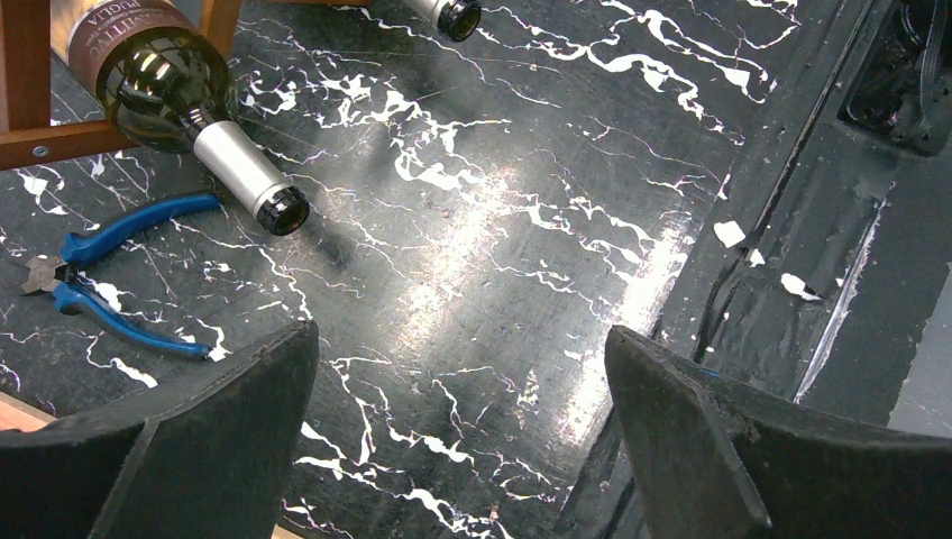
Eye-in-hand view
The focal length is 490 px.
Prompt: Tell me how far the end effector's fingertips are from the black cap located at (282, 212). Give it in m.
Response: Around 0.157 meters, I'd say.

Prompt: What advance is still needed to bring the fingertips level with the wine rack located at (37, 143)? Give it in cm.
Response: 15.0 centimeters or so.

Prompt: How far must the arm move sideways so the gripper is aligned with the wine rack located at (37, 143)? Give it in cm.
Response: It comes to 24.2 centimeters left.

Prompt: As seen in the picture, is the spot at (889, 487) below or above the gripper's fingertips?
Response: In the picture, the spot at (889, 487) is below the gripper's fingertips.

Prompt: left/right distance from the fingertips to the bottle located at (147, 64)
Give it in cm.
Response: From here, 17.2 centimeters left.

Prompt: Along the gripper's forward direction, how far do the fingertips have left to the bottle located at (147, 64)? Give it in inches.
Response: Around 6.8 inches to go.

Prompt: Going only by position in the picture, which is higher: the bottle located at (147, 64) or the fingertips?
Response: In the picture, the bottle located at (147, 64) appears higher than the fingertips.

